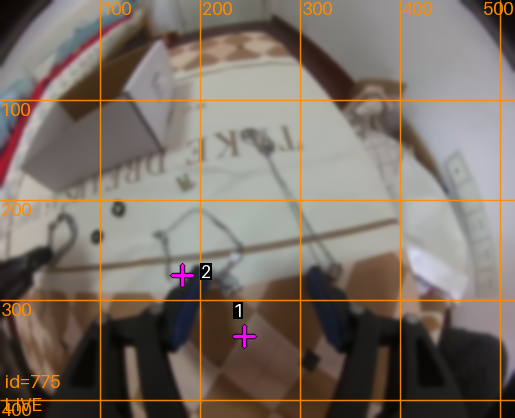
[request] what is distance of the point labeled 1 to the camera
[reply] Around 112 mm.
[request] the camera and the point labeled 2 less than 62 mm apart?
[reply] No.
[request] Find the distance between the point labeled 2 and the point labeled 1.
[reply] Around 58 mm.
